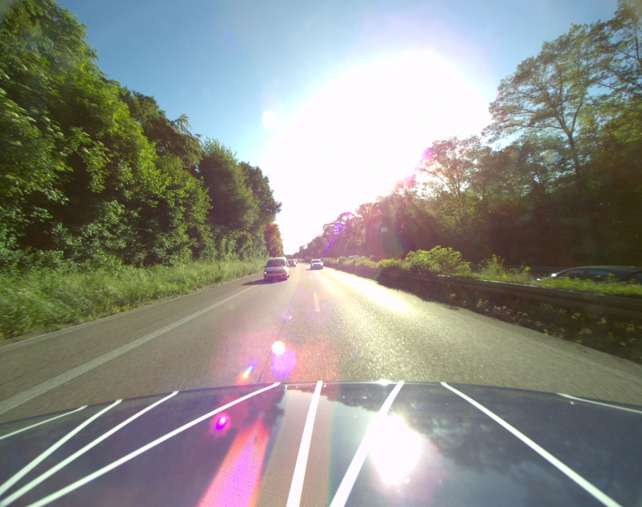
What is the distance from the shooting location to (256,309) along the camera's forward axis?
8.34 metres

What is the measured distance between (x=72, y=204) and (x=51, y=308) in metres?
7.07

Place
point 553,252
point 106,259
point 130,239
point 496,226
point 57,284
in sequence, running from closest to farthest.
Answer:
1. point 57,284
2. point 106,259
3. point 130,239
4. point 553,252
5. point 496,226

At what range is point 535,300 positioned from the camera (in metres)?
5.21

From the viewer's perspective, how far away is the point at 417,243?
45831mm

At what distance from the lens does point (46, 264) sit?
9.15m

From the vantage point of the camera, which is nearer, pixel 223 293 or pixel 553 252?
pixel 223 293

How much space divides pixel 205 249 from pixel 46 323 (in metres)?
19.1

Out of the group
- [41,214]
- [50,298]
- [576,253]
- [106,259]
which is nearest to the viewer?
[50,298]

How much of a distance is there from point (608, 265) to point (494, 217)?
35.9 feet

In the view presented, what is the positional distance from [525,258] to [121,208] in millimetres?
33113

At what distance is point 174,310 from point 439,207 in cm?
4627

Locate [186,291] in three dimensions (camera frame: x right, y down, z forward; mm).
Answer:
(-7026, 1997, 12453)

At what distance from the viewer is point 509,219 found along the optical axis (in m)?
24.5

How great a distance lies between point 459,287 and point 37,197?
16.0m

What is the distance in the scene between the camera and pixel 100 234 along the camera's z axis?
12089 millimetres

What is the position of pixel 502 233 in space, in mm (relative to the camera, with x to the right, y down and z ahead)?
(23253, -2498, 31044)

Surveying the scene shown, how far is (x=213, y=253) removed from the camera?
25971mm

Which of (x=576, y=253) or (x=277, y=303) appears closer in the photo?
(x=277, y=303)

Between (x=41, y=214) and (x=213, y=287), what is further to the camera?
(x=213, y=287)

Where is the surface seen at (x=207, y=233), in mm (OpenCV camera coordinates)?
(-11474, -1929, 24268)

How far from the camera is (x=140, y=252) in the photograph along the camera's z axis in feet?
50.0

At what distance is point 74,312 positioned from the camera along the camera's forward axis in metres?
6.69
